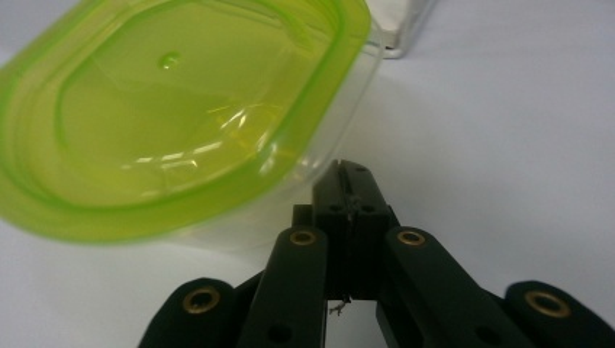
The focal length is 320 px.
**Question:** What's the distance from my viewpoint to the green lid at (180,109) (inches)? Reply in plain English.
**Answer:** The green lid at (180,109) lies at roughly 5.8 in from the camera.

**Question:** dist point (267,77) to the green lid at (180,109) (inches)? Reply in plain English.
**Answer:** Measured point to point, point (267,77) and the green lid at (180,109) are 1.7 in apart.

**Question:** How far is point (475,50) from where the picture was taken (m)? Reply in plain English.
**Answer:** Point (475,50) appears at a camera distance of 0.159 m.

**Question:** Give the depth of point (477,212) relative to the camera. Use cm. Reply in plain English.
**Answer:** Measured from the camera, point (477,212) is 12.1 cm away.

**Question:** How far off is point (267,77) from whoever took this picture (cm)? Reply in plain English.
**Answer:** Point (267,77) lies at roughly 15.2 cm from the camera.

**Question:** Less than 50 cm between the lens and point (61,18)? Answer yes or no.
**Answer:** Yes.

